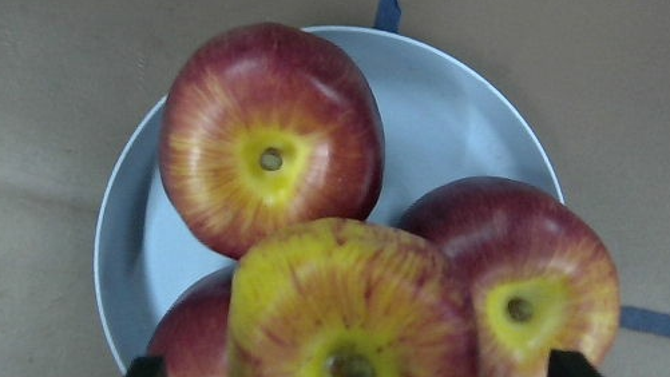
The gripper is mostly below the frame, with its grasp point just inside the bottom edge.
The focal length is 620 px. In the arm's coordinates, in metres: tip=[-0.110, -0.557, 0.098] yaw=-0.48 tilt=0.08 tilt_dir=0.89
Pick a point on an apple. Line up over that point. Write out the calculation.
Apple: at (344, 344)
Spot straight below the gripper: (354, 371)
Error right in the picture ≈ -0.005 m
Error up in the picture ≈ 0.018 m
Picture right, in the arm's axes = (cos(yaw), sin(yaw)) = (cos(-0.48), sin(-0.48)) = (0.887, -0.462)
Picture up, in the arm's axes = (-sin(yaw), cos(yaw)) = (0.462, 0.887)
Move = error right × picture right + error up × picture up = -0.005 × (0.887, -0.462) + 0.018 × (0.462, 0.887) = (0.004, 0.018) m
New position = tip + move = (-0.110, -0.557) + (0.004, 0.018) = (-0.106, -0.539) m
Distance to move = √(0.004² + 0.018²) = 0.018 m
Lined up already (within 0.02 m)? 0.018 < 0.02, so yes
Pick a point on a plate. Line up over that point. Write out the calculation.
Plate: at (451, 102)
Spot straight below the gripper: (354, 371)
Error right in the picture ≈ 0.045 m
Error up in the picture ≈ 0.073 m
Picture right, in the arm's axes = (cos(yaw), sin(yaw)) = (cos(-0.48), sin(-0.48)) = (0.887, -0.462)
Picture up, in the arm's axes = (-sin(yaw), cos(yaw)) = (0.462, 0.887)
Move = error right × picture right + error up × picture up = 0.045 × (0.887, -0.462) + 0.073 × (0.462, 0.887) = (0.074, 0.044) m
New position = tip + move = (-0.110, -0.557) + (0.074, 0.044) = (-0.036, -0.513) m
Distance to move = √(0.074² + 0.044²) = 0.086 m
Lined up already (within 0.02 m)? 0.086 ≥ 0.02, so no
